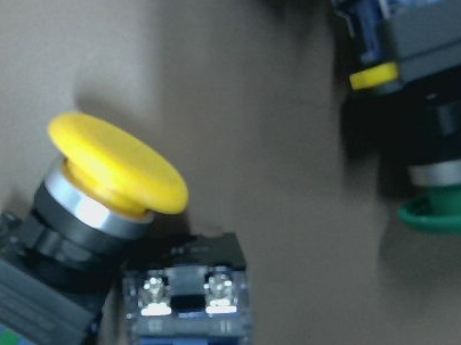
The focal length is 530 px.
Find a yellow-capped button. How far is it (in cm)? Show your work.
Pixel: (113, 165)
Edges: (49, 125), (182, 211)
Size in the image = sqrt((182 - 49)^2 + (211 - 125)^2) = 158 px
Actual size: about 3.8 cm
Distance = focal length * actual size / size in the image = 530 * 3.8 / 158 = 12.7 cm
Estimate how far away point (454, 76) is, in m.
0.119
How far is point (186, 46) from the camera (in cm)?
14.6
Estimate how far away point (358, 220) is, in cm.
15.6
